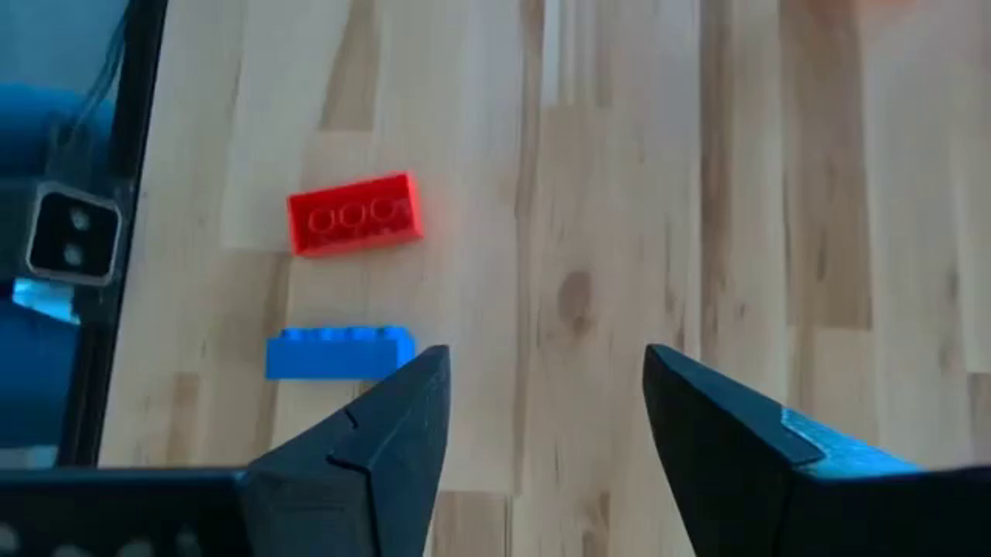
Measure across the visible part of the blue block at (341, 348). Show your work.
Real span ≈ 2.4 cm
Edge pixels: (341, 327), (341, 379)
Span in pixels = 379 - 327 = 52 px
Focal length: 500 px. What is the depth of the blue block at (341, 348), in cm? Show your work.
Depth = focal length * real span / span in pixels = 500 * 2.4 / 52 = 23.1 cm
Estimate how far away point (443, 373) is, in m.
0.095
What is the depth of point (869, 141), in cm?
26.8
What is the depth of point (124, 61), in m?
0.291
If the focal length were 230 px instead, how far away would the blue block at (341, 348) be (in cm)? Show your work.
Depth = focal length * real span / span in pixels = 230 * 2.4 / 52 = 10.6 cm
